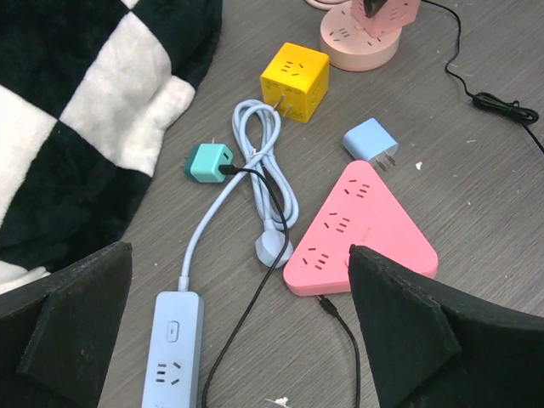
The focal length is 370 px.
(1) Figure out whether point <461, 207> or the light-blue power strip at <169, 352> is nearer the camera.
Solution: The light-blue power strip at <169, 352>
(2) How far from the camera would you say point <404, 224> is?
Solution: 34.1 cm
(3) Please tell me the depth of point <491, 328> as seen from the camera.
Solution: 6.6 cm
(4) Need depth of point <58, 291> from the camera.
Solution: 8.8 cm
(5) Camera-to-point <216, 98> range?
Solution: 48.6 cm
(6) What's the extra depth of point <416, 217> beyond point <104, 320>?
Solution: 27.2 cm
